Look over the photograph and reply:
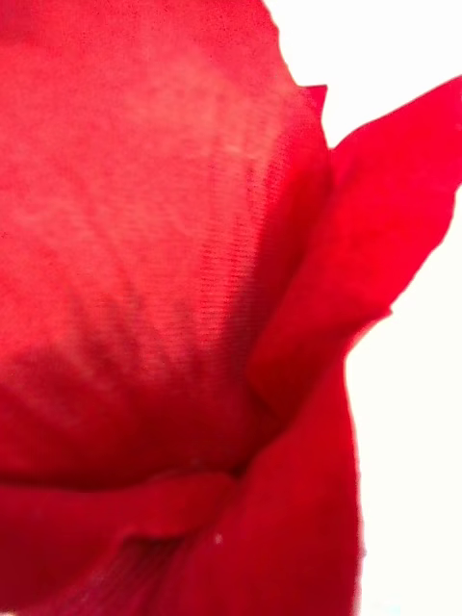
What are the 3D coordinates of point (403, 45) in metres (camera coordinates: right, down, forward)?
(0.080, -0.120, 0.170)

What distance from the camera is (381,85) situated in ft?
0.56

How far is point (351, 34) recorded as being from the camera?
167 mm

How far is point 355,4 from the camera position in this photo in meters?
0.17

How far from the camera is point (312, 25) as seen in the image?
16.4 centimetres

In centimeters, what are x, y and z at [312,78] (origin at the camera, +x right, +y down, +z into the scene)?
(3.7, -10.3, 16.7)

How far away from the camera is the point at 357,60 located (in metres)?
0.17

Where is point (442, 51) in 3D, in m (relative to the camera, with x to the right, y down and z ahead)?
(0.098, -0.119, 0.172)

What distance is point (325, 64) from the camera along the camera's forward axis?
6.56 inches

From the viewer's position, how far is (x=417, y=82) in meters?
0.17

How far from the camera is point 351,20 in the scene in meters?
0.17

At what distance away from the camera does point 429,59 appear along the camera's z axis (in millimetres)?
172
